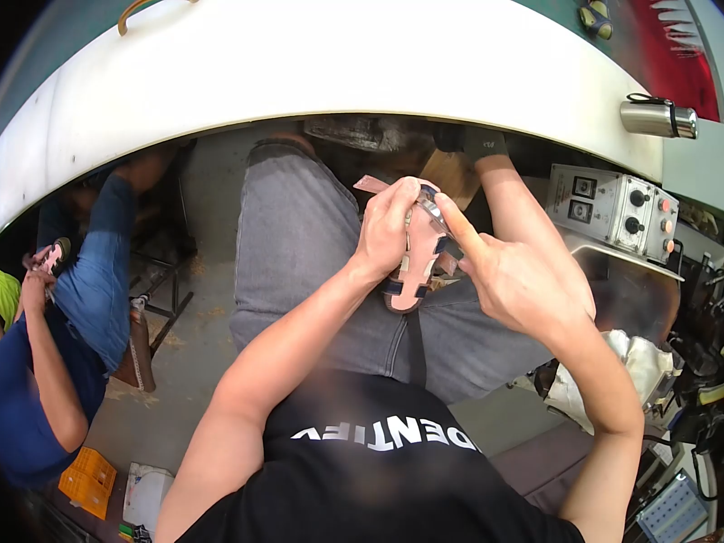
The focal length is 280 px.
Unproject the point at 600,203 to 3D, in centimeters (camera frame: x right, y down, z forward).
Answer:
(60.2, -18.3, 50.2)

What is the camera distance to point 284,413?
29.7 centimetres

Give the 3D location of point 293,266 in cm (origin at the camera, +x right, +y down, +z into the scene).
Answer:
(-9.4, -0.8, 37.5)

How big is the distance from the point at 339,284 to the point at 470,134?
1.370ft

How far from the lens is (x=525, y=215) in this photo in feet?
1.32

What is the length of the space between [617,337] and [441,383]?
31.7cm

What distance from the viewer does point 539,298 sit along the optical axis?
0.20 m

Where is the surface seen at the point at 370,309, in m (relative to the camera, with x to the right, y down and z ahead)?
(0.012, 0.054, 0.397)

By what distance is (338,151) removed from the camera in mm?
964

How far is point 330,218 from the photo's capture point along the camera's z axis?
15.13 inches

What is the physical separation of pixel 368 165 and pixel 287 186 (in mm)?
664

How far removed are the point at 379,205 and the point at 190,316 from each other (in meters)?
1.24

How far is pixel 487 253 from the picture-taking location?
23.3cm

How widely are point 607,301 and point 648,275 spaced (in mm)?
136

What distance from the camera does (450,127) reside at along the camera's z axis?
0.50m

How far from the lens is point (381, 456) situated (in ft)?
0.68

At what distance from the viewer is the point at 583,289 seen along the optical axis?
34.4 centimetres

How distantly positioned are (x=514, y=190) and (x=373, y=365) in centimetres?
37.8
